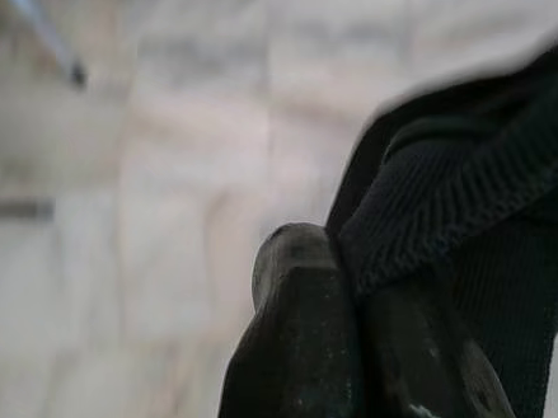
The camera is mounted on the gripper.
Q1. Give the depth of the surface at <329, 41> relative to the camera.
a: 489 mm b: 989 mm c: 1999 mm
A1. b

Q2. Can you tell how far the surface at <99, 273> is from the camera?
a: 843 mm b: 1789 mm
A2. a

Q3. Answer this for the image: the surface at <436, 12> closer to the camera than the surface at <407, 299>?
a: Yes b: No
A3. b

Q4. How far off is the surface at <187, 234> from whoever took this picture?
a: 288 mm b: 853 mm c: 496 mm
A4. b

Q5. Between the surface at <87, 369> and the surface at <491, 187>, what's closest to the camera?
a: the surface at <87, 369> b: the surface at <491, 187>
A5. b

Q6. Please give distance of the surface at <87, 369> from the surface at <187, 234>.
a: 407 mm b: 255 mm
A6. b

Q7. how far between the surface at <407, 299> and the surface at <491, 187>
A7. 19 mm

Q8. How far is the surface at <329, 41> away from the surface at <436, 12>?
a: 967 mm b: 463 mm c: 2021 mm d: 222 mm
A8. d

